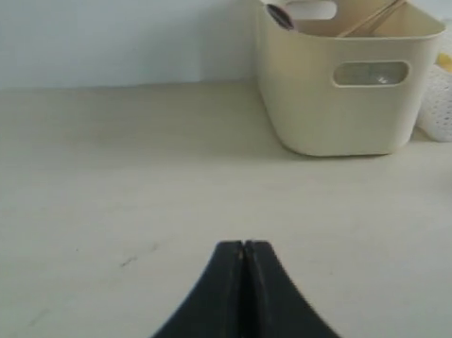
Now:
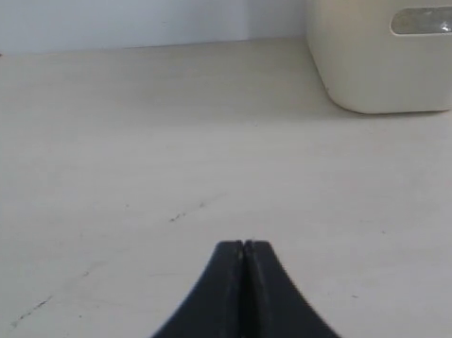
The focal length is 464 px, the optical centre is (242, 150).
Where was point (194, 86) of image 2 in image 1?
[148, 128]
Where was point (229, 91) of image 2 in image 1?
[183, 133]
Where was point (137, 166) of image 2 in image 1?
[89, 209]
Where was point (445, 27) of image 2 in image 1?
[382, 80]
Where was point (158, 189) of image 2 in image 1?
[109, 233]
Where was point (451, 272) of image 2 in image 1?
[389, 311]
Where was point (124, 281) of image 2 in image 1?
[71, 330]
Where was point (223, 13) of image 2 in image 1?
[178, 57]
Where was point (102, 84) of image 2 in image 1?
[55, 125]
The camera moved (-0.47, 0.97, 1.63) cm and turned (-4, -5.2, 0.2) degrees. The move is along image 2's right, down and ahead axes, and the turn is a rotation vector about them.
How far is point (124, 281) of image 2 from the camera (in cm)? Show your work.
Same point in image 1: (71, 330)
Lens distortion: small
Without the rotation = (71, 330) rotated by (4, 5.2, -0.2) degrees = (121, 290)
Shift in y = 290 - 281 = 9 px, too small to triangulate
Estimated depth: about 32.7 cm
